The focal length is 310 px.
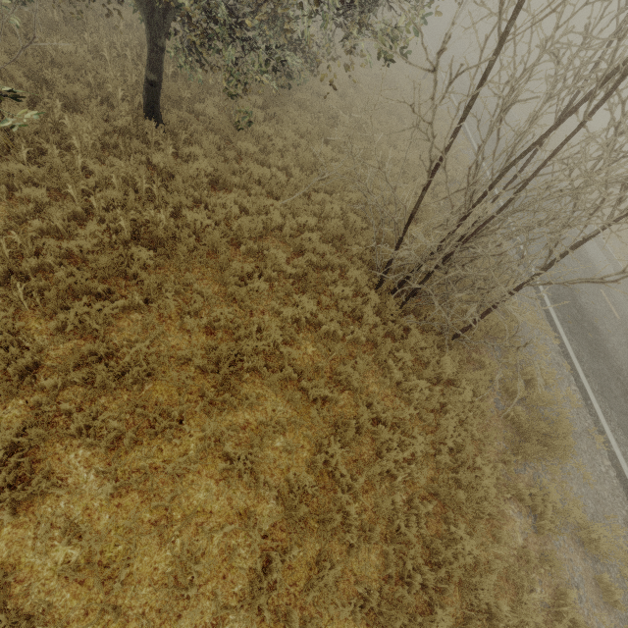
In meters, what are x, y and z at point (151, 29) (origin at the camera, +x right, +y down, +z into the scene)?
(-3.57, -6.24, 6.89)

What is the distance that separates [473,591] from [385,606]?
167cm

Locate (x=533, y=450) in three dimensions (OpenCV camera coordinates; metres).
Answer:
(4.54, 2.84, 6.50)

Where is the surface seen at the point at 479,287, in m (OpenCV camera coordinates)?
(3.29, -0.54, 6.25)

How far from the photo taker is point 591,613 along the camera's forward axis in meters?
5.65

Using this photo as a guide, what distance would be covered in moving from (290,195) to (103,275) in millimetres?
5249

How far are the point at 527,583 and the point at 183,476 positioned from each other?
602 centimetres

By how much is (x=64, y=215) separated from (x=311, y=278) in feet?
16.7

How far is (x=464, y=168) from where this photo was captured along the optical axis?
15117 mm

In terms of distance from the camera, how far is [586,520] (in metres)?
6.72

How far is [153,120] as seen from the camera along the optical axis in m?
8.06

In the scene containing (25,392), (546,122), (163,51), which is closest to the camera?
(25,392)

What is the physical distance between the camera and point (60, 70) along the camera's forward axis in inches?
335

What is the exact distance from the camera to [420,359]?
768cm

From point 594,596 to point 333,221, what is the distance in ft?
31.6

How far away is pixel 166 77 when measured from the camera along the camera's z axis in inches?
400

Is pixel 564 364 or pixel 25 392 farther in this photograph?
pixel 564 364

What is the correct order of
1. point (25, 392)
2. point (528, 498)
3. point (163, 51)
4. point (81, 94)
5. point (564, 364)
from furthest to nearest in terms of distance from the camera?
point (564, 364), point (81, 94), point (163, 51), point (528, 498), point (25, 392)

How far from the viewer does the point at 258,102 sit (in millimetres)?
11148

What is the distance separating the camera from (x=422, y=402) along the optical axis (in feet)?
22.3

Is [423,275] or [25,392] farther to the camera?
[423,275]

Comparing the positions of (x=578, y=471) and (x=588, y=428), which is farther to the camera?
(x=588, y=428)

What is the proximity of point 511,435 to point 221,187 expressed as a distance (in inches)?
365
